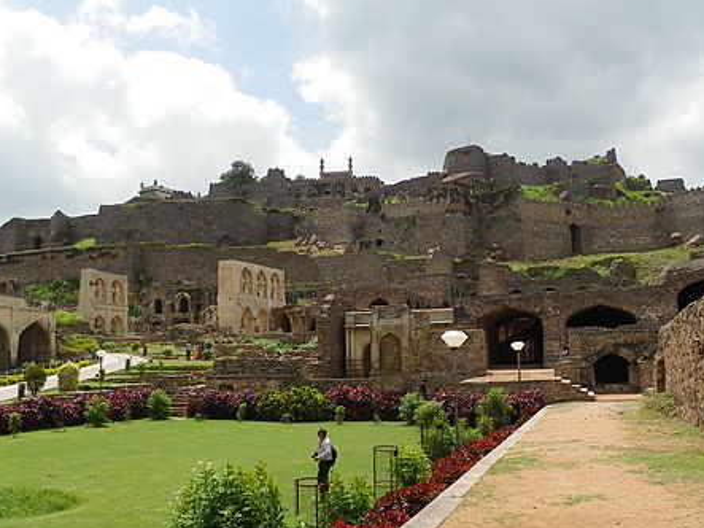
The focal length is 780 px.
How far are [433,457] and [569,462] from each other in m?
3.37

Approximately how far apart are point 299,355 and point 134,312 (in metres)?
34.3

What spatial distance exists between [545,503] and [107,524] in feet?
16.8

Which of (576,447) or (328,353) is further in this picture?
(328,353)

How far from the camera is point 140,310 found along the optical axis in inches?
2534

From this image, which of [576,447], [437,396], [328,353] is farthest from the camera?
[328,353]

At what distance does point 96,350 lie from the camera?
4239cm

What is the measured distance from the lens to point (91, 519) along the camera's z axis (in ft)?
31.7

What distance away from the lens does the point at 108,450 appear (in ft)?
55.3

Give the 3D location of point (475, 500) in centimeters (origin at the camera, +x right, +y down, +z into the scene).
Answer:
(128, 244, 811)

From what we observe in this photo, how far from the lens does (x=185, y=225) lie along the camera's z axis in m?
76.3

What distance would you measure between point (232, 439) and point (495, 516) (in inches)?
500

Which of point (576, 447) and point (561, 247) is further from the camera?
point (561, 247)

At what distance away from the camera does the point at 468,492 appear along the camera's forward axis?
28.2 ft

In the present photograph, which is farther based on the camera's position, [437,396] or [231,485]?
[437,396]

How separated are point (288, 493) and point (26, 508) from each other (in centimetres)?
341

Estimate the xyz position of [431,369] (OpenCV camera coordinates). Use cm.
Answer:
(298, 396, 2940)

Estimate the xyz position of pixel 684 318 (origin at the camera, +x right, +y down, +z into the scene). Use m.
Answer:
(6.98, 1.15, 16.35)

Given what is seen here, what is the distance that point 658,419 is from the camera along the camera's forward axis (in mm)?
16671

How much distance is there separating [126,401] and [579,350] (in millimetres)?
15829

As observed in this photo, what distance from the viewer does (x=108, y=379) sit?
30592 mm

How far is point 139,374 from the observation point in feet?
102

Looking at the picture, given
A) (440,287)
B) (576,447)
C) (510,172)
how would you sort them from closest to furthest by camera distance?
1. (576,447)
2. (440,287)
3. (510,172)
